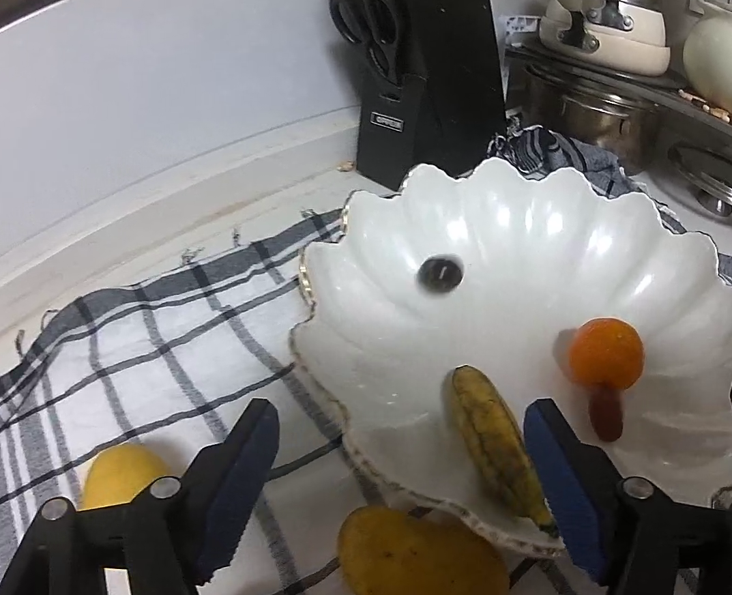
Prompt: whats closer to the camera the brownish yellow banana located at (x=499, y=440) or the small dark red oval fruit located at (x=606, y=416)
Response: The brownish yellow banana.

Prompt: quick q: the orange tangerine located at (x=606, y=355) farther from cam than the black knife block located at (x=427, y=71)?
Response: Nope.

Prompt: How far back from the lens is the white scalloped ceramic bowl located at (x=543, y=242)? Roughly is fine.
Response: Approximately 30cm.

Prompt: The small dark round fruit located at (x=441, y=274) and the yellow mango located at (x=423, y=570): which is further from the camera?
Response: The small dark round fruit.

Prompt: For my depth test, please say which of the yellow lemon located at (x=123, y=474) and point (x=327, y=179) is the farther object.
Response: Point (x=327, y=179).

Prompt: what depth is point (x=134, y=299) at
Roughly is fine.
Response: Approximately 30cm.

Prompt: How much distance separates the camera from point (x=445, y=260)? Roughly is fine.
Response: Approximately 30cm.

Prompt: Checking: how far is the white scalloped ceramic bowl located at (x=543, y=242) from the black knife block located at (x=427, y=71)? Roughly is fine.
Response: Approximately 18cm.

